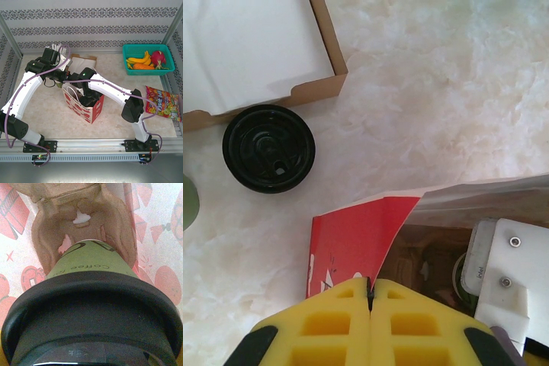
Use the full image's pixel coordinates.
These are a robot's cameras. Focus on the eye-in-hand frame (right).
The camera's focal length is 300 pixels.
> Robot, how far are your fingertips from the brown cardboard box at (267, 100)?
11.0 inches away.
